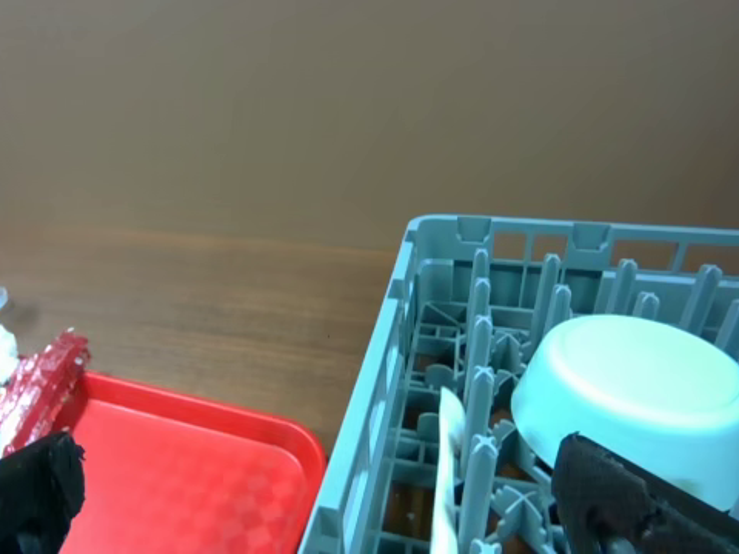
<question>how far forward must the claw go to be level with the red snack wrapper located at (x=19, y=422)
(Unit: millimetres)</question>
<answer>197 millimetres.</answer>
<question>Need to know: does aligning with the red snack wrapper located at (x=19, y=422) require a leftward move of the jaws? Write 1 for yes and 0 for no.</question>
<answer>1</answer>
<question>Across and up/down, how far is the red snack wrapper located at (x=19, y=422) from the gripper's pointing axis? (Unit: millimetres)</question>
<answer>Left by 208 millimetres, down by 164 millimetres.</answer>
